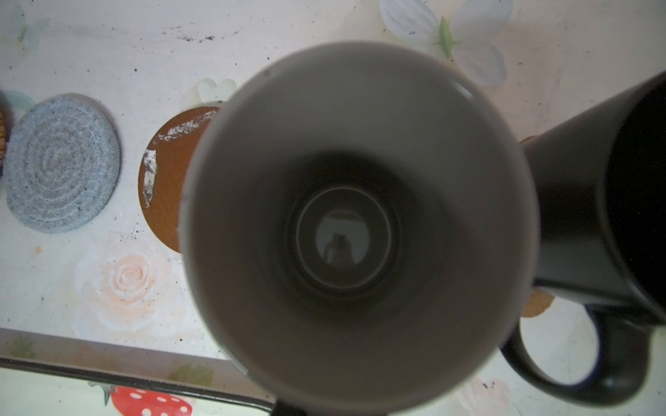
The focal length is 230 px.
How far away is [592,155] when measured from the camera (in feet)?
0.243

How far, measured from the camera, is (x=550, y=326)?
165 mm

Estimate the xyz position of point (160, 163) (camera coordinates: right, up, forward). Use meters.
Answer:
(-0.129, 0.041, 0.182)

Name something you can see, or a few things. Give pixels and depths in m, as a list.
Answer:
- tan coaster (537, 304): 0.163 m
- black cup (584, 216): 0.075 m

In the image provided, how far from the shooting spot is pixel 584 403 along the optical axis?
0.094 meters

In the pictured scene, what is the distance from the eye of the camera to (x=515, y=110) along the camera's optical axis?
17.5 cm

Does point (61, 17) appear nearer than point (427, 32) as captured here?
No

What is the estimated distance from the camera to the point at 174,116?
197mm

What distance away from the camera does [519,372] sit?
4.72 inches

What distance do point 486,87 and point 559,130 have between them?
0.105 meters

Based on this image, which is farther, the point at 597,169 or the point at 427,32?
the point at 427,32

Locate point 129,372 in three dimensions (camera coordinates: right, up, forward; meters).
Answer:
(-0.157, -0.113, 0.186)

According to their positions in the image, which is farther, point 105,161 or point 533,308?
point 105,161

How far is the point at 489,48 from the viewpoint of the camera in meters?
0.179

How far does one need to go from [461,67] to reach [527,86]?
1.95 inches

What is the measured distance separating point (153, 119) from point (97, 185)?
68mm

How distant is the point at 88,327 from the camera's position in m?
0.192

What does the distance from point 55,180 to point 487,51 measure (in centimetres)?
36.1
